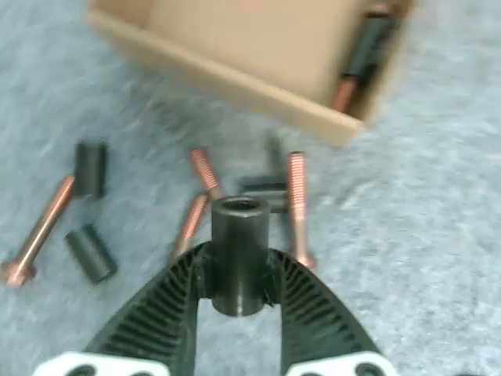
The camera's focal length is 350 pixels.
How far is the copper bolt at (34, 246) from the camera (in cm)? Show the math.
Actual span ≈ 6.5 cm
Edge pixels: (7, 284), (70, 197)
Span in pixels = √((70 − 7)² + (284 − 197)²) = 107 px
Depth = focal length × actual span / span in pixels = 350 × 6.5 / 107 = 21.3 cm
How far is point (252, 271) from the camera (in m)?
0.108
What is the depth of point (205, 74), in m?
0.184
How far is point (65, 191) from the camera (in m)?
0.226
